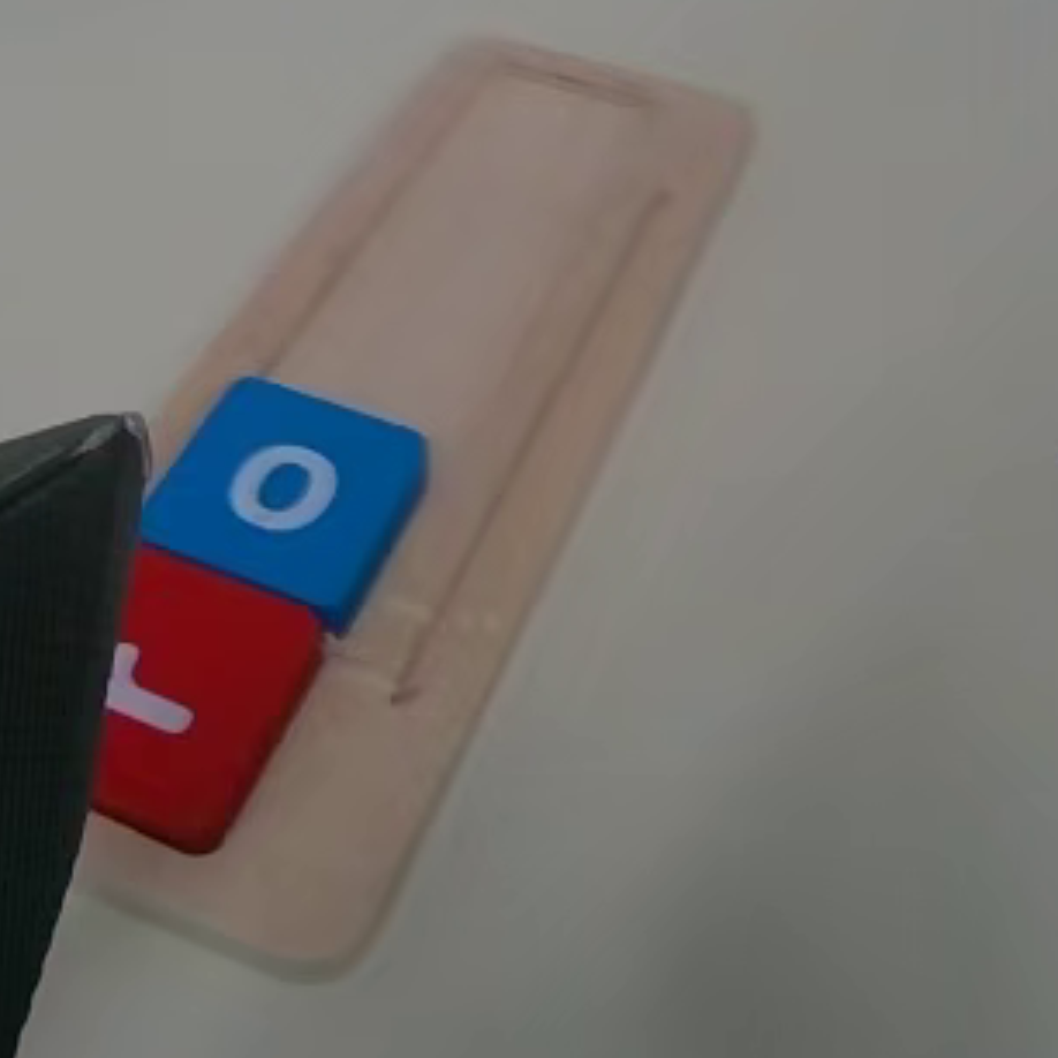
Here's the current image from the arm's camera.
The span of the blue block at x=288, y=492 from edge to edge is 31 millimetres.
